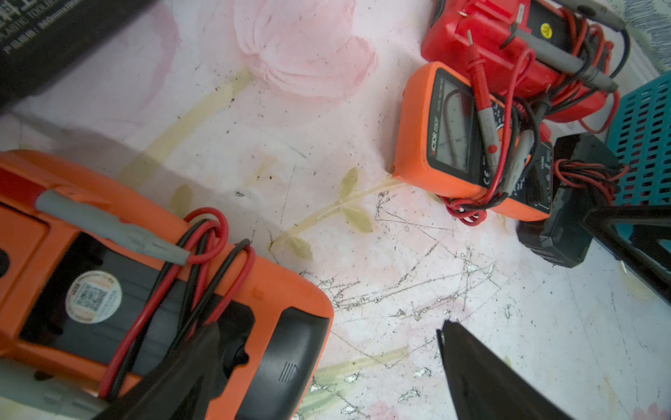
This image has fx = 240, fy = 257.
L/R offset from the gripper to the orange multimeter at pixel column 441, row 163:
75 millimeters to the right.
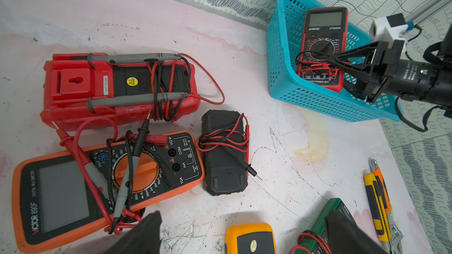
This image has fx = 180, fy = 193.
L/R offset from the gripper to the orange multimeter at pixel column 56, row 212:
175 millimeters to the left.
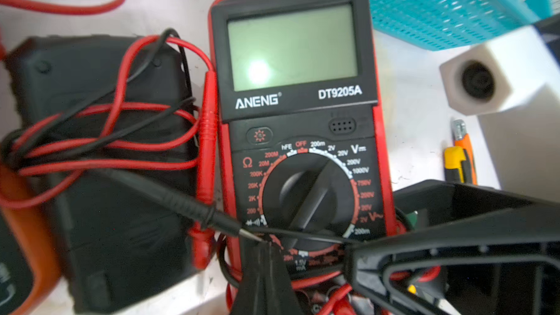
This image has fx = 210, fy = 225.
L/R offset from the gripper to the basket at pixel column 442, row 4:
164 millimeters to the right.
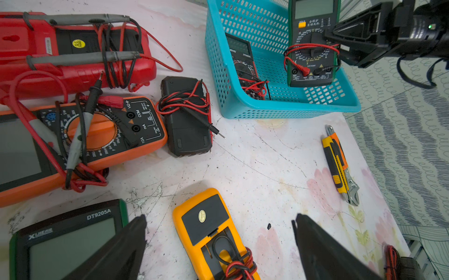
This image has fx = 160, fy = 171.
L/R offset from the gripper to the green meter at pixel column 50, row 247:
156 millimeters to the left.
